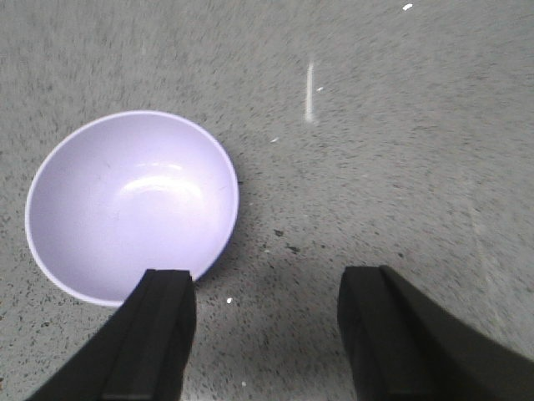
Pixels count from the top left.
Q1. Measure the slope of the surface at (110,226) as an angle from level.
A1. about 14 degrees

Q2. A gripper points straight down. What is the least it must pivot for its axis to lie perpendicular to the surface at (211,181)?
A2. about 55 degrees

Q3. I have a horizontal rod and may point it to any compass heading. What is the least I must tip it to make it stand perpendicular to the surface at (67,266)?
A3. about 29 degrees

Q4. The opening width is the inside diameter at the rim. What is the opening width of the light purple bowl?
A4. about 12 centimetres

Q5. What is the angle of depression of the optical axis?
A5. about 68 degrees

